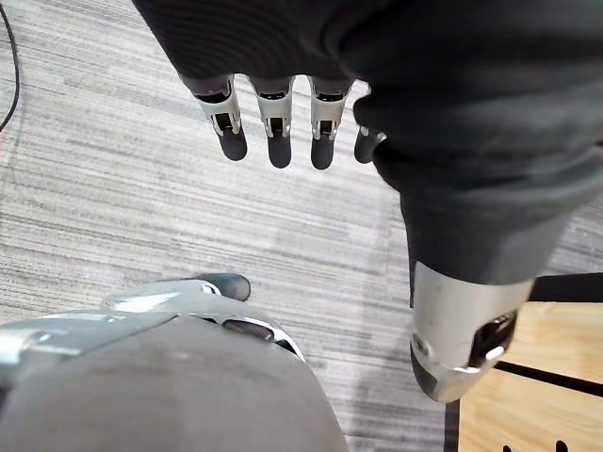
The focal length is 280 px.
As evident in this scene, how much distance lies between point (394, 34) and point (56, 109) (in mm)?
763

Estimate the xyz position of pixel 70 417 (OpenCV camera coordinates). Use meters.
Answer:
(-0.098, 0.075, 0.116)

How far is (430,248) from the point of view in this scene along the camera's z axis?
0.08 metres

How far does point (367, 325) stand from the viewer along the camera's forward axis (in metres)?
0.62

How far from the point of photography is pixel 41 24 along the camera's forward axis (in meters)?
0.59

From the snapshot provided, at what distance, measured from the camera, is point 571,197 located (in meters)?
0.06

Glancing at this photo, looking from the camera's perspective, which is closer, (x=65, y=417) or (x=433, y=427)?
(x=65, y=417)

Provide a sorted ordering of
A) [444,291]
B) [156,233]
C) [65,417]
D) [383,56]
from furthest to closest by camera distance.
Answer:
[156,233] → [65,417] → [444,291] → [383,56]

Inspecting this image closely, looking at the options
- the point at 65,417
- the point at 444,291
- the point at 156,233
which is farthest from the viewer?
the point at 156,233

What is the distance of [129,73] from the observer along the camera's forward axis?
1.988 feet

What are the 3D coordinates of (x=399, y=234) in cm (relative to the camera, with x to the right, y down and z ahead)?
(21.5, 0.1, 68.3)

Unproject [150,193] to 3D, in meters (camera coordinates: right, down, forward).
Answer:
(-0.321, -0.083, 0.575)

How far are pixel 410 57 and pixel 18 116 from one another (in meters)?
0.80

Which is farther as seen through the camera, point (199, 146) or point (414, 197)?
point (199, 146)

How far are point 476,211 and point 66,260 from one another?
0.68 metres

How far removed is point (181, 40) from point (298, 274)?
0.55 metres

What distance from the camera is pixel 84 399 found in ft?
0.41

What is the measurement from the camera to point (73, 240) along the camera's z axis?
1.761ft

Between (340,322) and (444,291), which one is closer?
(444,291)

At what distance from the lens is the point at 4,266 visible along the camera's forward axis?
0.51m

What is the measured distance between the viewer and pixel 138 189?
0.57m

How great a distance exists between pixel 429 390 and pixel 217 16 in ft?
0.44

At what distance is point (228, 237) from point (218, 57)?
540 mm
